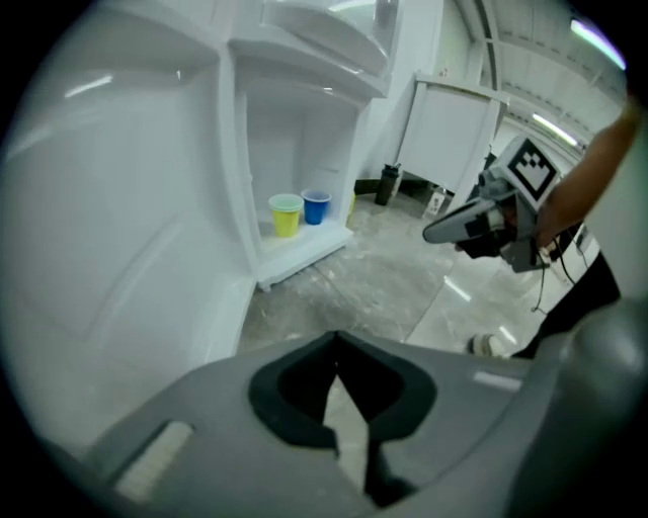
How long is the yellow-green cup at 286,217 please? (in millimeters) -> close to 102 millimeters
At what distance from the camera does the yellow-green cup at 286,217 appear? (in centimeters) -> About 31.0 centimeters from the camera.
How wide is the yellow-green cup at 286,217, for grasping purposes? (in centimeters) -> Around 5.9 centimeters, I'd say.
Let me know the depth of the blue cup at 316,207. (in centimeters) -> It's about 36.7 centimeters away.
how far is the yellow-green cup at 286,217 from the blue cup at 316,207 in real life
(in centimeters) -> 9.0 centimeters or so.
